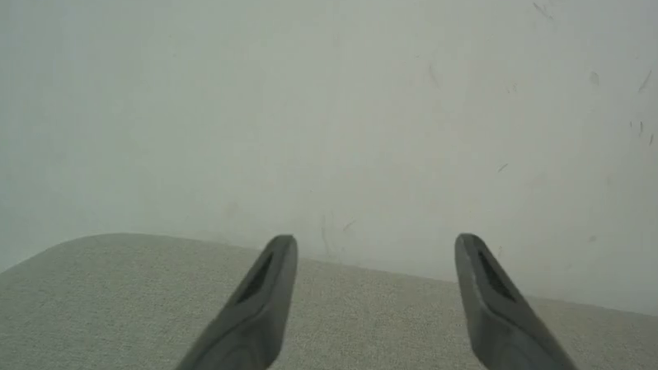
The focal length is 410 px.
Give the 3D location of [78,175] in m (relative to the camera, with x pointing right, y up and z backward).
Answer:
(-0.366, 0.013, -0.648)

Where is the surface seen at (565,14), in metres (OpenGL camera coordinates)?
(0.271, 0.199, -0.431)

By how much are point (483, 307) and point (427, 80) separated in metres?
0.452

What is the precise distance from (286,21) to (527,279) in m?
0.479

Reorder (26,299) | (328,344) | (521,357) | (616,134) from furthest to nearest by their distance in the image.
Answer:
(616,134) > (26,299) > (328,344) > (521,357)

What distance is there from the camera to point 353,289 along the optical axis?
0.388 meters

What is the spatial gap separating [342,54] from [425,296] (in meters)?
0.305

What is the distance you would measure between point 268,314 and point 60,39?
628 mm

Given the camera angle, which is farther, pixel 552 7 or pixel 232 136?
pixel 232 136

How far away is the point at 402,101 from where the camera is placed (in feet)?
1.668

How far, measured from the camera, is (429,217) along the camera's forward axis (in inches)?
21.90

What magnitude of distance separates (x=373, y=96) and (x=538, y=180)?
0.244 meters

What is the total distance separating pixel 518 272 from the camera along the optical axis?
0.550 metres

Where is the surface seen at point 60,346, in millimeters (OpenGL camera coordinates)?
(-200, -121, -327)

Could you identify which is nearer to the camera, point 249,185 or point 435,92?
point 435,92

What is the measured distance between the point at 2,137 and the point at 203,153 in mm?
309

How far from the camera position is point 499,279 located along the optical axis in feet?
0.278

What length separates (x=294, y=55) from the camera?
51.7 cm

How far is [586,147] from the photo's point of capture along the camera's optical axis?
0.475 meters

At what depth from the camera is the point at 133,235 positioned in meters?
0.521

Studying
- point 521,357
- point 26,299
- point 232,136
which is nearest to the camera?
point 521,357

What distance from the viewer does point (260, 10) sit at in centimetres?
50.5

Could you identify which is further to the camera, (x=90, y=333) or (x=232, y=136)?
(x=232, y=136)
